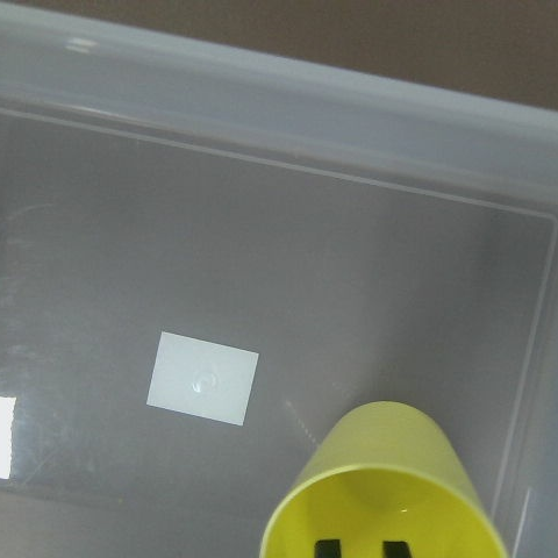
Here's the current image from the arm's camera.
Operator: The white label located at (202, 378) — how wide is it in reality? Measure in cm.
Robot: 4.5 centimetres
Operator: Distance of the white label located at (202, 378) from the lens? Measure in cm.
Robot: 24.8 centimetres
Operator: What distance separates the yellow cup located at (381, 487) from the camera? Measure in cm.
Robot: 24.0 centimetres
